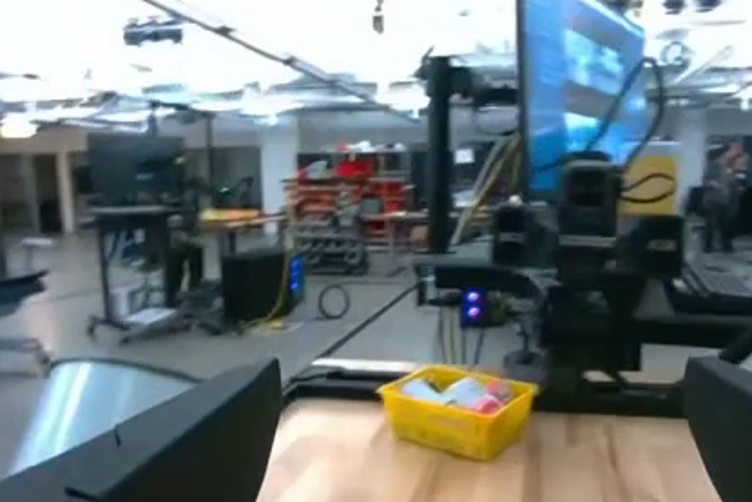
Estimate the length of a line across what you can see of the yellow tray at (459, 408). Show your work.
Physical span ≈ 16.3 cm
Opposite edges: (380, 395), (523, 426)
Span in pixels = √((523 - 380)² + (426 - 395)²) = 146 px
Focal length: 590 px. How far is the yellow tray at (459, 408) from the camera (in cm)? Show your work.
Distance = focal length × physical span / span in pixels = 590 × 16.3 / 146 = 65.9 cm
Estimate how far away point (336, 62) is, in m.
4.985
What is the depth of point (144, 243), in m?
4.630
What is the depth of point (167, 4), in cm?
447.9
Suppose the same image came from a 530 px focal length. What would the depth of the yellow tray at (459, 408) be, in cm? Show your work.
Distance = focal length × physical span / span in pixels = 530 × 16.3 / 146 = 59.2 cm
